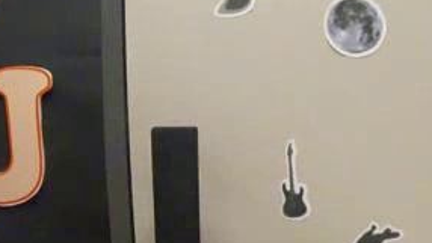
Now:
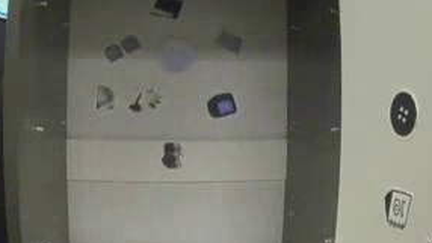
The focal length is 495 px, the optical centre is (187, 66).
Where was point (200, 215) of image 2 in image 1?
hidden
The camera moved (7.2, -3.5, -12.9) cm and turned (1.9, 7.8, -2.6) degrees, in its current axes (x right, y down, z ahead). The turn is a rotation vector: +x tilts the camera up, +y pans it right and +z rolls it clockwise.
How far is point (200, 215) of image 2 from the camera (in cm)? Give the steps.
Same point in image 1: hidden, so can't triangulate
Estimated depth ≈ 73.3 cm
